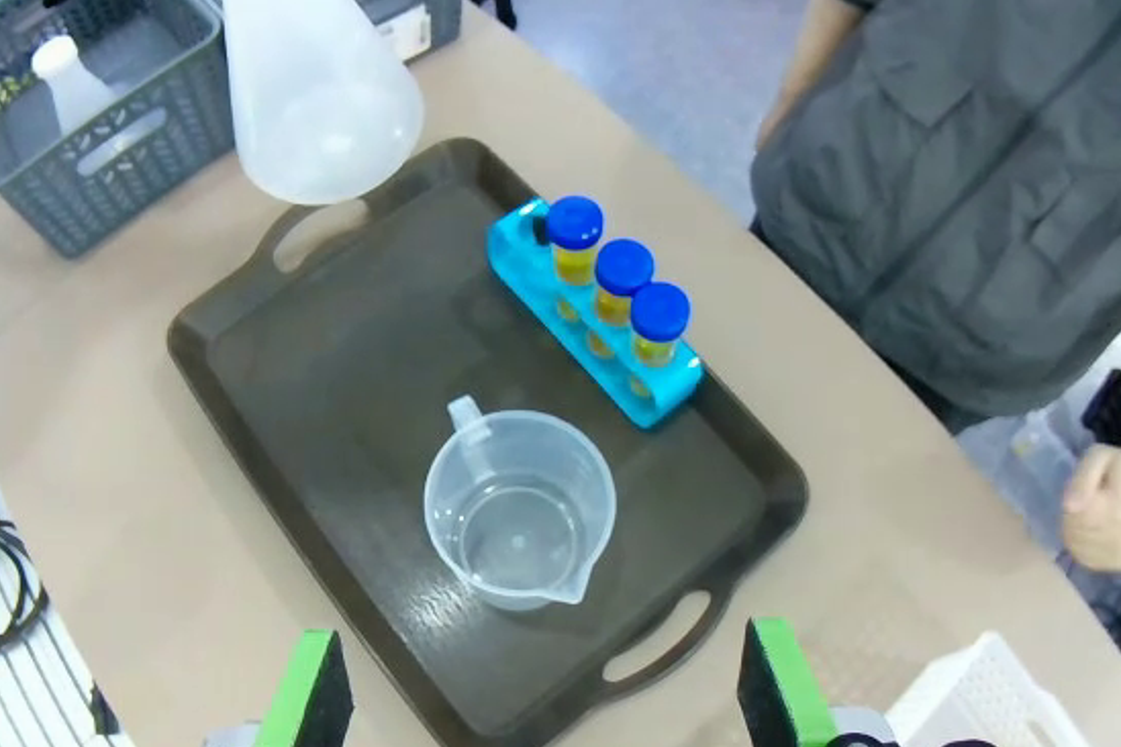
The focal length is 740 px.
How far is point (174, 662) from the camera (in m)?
0.442
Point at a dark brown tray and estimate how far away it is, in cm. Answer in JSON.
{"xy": [325, 366], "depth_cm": 51.2}
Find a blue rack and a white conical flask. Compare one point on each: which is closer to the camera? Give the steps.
Blue rack: pixel (521, 262), depth: about 49.2 cm
White conical flask: pixel (325, 101), depth: about 25.7 cm
Compare the depths: 25.7 < 49.2
Closer: white conical flask
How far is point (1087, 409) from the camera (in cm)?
126.9
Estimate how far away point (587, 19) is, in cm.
189.7
